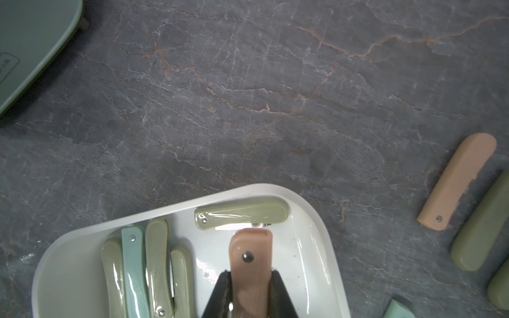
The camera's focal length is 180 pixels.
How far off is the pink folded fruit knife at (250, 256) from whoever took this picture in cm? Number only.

9

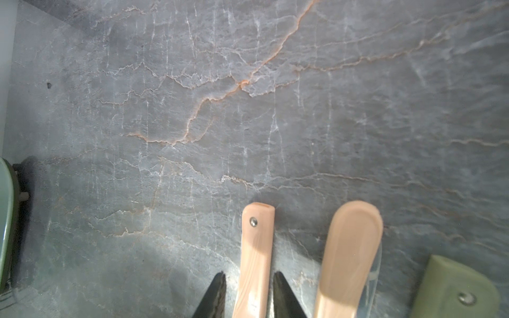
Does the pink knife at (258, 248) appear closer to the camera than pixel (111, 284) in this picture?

Yes.

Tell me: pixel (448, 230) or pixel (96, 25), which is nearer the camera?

pixel (448, 230)

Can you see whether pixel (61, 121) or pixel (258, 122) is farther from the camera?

pixel (61, 121)

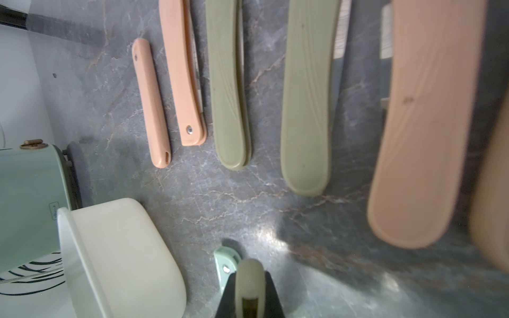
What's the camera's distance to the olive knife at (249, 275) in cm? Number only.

7

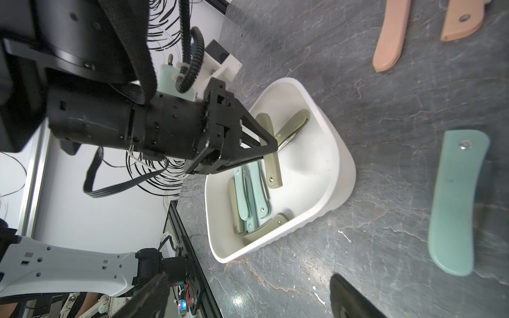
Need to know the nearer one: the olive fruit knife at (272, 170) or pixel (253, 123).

pixel (253, 123)

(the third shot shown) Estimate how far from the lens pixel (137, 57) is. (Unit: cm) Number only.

15

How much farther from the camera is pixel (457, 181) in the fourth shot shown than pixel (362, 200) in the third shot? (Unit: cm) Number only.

5

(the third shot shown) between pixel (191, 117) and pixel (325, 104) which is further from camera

pixel (191, 117)

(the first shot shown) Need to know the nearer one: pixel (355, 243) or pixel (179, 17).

pixel (355, 243)

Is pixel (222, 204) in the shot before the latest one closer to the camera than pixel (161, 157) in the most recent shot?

Yes.

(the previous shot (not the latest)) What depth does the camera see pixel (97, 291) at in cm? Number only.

13

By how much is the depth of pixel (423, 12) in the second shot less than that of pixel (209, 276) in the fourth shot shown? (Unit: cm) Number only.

30

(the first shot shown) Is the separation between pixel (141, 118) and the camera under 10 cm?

No.

